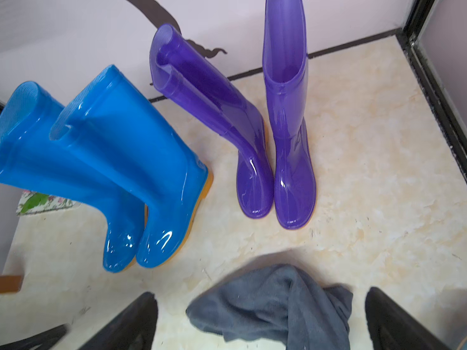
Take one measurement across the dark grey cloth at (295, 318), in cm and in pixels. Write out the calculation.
Actual span ≈ 23.2 cm
Edges: (220, 284), (349, 344)
Apparent span = √((349 - 220)² + (344 - 284)²) = 142 px
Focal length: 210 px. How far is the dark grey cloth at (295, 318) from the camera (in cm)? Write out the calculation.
Depth = focal length · actual span / apparent span = 210 · 23.2 / 142 = 34.3 cm
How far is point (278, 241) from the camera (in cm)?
43.3
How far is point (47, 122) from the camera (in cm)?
32.2
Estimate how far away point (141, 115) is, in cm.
34.9
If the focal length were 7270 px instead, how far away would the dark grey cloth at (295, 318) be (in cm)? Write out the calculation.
Depth = focal length · actual span / apparent span = 7270 · 23.2 / 142 = 1187.8 cm
